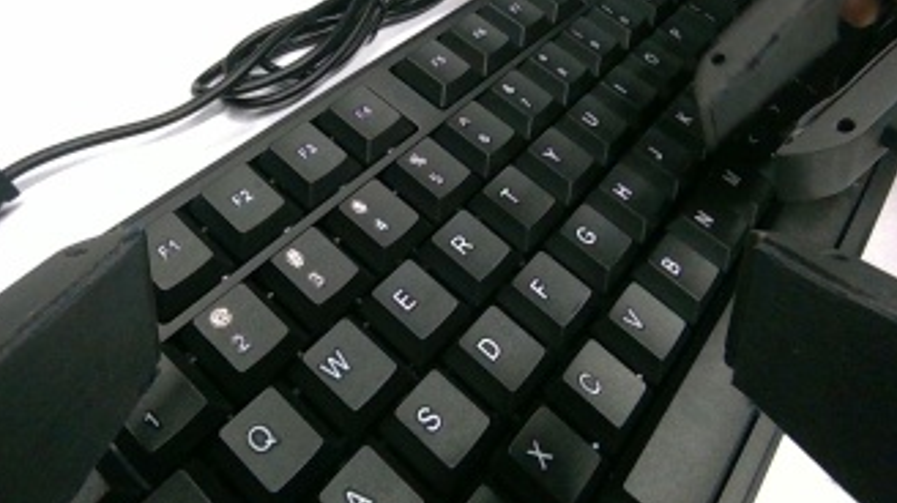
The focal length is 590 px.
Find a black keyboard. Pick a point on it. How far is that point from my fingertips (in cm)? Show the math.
Where the fingertips would meet: pixel (442, 244), depth ~ 11.2 cm
Black keyboard: pixel (441, 263), depth ~ 12.6 cm
Ahead = object depth - fingertip depth = 12.6 - 11.2 = 1.4 cm
Right of the fingertips ~ 0.1 cm
Down from the fingertips ~ 0.5 cm
Total distance = sqrt(ahead**2 + right**2 + down**2) = sqrt(1.4**2 + 0.1**2 + 0.5**2) = 1.5 cm
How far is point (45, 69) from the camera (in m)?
0.166
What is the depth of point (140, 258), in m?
0.083
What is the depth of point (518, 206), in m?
0.136
